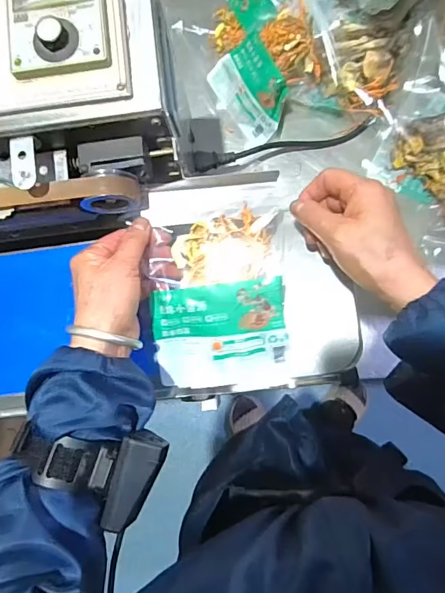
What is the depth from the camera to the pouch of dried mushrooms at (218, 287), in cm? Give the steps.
Edges: (245, 206), (247, 388)
True size across the line of sight ≈ 16.0 cm
Apparent size = √((247 − 245)² + (388 − 206)²) = 182 px
Focal length ≈ 440 px
Depth = focal length × true size ÷ apparent size = 440 × 16.0 ÷ 182 = 38.7 cm
